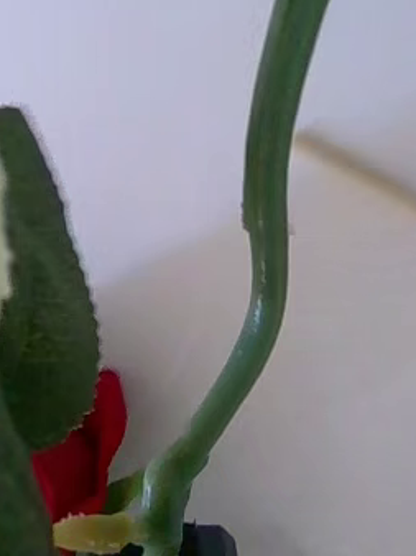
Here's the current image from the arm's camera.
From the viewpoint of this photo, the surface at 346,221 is 21.1 cm away.
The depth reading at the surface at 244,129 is 20.9 cm.
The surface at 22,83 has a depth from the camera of 21.4 cm.
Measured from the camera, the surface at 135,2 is 20.6 cm away.
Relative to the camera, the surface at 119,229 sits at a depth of 21.9 cm.
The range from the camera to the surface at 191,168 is 21.3 cm.
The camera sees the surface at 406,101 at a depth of 20.4 cm.
